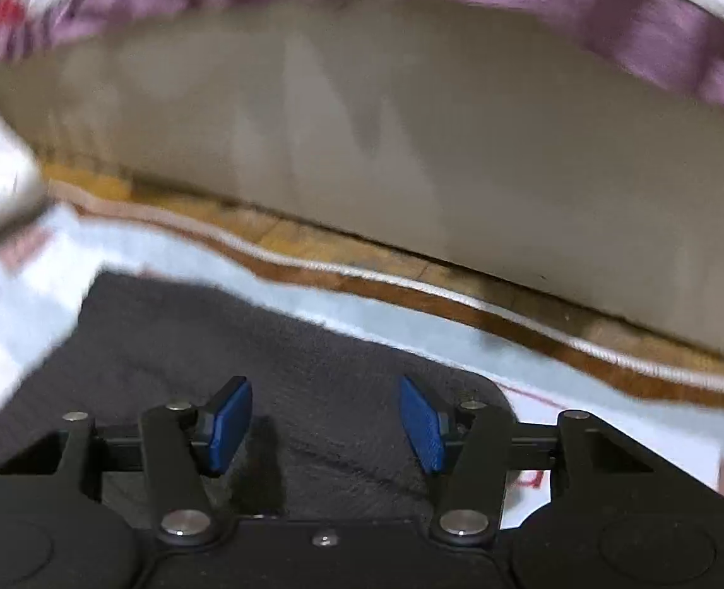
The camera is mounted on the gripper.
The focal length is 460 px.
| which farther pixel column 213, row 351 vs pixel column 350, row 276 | pixel column 350, row 276 |
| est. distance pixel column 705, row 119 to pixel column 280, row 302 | 11.3 in |
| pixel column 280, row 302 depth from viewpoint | 12.4 in |
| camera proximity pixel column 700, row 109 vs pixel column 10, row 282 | pixel column 700, row 109 |
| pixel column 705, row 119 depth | 7.5 in |
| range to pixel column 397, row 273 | 13.0 in |
